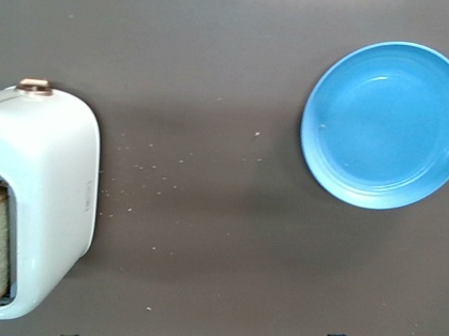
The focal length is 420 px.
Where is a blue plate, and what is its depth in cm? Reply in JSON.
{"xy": [389, 118], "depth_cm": 49.8}
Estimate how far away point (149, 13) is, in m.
0.479
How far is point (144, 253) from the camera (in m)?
0.581
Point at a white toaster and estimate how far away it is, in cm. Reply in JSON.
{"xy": [31, 141], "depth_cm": 37.6}
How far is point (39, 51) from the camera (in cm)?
49.8
